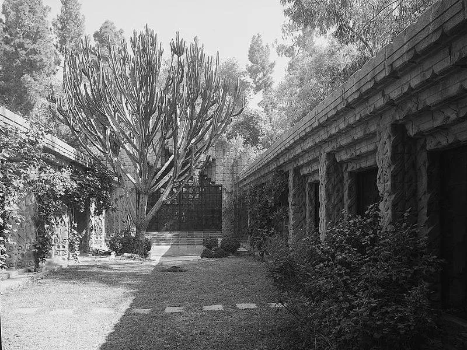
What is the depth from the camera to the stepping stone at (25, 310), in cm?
669.7
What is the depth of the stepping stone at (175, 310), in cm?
680.5
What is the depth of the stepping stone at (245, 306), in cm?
689.8
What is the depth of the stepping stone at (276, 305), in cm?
688.3
